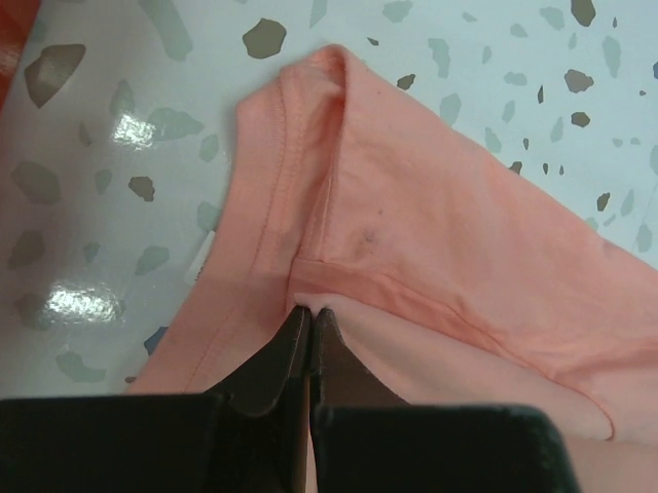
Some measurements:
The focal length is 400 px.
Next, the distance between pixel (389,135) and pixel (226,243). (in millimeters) ~85 mm
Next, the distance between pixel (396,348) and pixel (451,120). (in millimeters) ~116 mm
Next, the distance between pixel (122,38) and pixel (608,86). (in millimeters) ~248 mm
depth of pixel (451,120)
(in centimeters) ~20 cm
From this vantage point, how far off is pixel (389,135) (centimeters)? ~18 cm
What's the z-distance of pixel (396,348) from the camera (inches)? ~8 in
